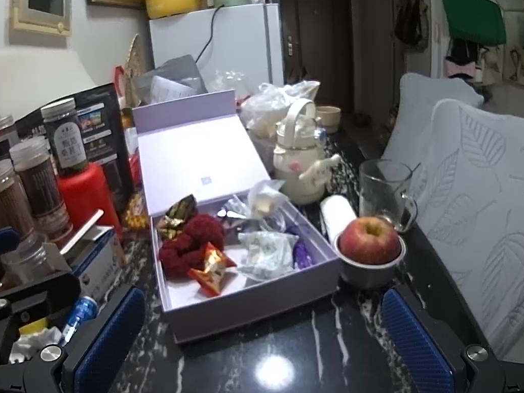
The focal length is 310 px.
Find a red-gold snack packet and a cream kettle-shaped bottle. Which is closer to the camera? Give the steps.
Red-gold snack packet: at (215, 261), depth ≈ 41.0 cm
Cream kettle-shaped bottle: at (302, 163), depth ≈ 54.4 cm
Compare the depths: 41.0 < 54.4
Closer: red-gold snack packet
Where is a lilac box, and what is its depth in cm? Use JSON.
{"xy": [195, 147], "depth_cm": 60.0}
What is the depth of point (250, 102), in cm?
65.3
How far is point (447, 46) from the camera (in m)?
1.590
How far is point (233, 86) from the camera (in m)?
0.904
